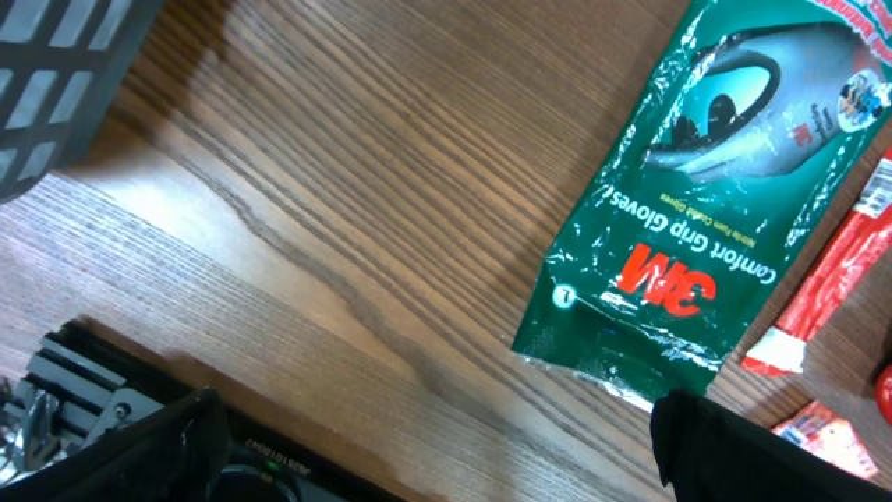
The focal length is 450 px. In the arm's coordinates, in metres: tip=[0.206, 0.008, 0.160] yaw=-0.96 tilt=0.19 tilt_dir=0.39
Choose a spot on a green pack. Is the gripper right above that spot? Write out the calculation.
Green pack: at (760, 113)
Where the gripper would land: (433, 230)
Error right in the picture ≈ 0.171 m
Error up in the picture ≈ 0.068 m
Picture right, in the arm's axes = (cos(yaw), sin(yaw)) = (cos(-0.96), sin(-0.96)) = (0.574, -0.819)
Picture up, in the arm's axes = (-sin(yaw), cos(yaw)) = (0.819, 0.574)
Move = error right · picture right + error up · picture up = 0.171 · (0.574, -0.819) + 0.068 · (0.819, 0.574) = (0.154, -0.101) m
Goal = tip + move = (0.206, 0.008) + (0.154, -0.101) = (0.360, -0.093) m
Distance to move = √(0.154² + (-0.101)²) = 0.184 m
Lined up (within 0.02 m)? 0.184 ≥ 0.02, so no
